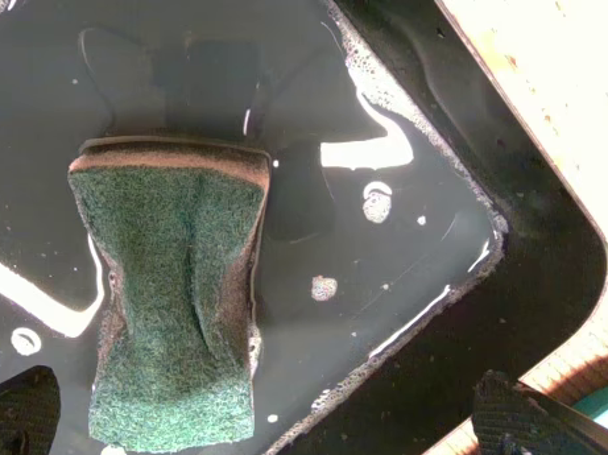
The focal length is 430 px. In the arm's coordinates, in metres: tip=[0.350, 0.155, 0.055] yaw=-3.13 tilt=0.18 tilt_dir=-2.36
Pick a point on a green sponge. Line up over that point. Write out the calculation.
Green sponge: pixel (174, 290)
Where the gripper would land: (247, 308)
Offset right in the picture: about -0.021 m
Offset up in the picture: about 0.010 m
Picture right, in the arm's axes = (cos(yaw), sin(yaw)) = (cos(-3.13), sin(-3.13)) = (-1.000, -0.012)
Picture up, in the arm's axes = (-sin(yaw), cos(yaw)) = (0.012, -1.000)
Move = offset right * picture right + offset up * picture up = -0.021 * (-1.000, -0.012) + 0.010 * (0.012, -1.000) = (0.021, -0.010) m
New position = tip + move = (0.350, 0.155) + (0.021, -0.010) = (0.371, 0.145) m
Length of the move = sqrt(0.021^2 + (-0.010)^2) = 0.023 m
Lined up before the move (within 0.02 m)? 0.023 >= 0.02, so no
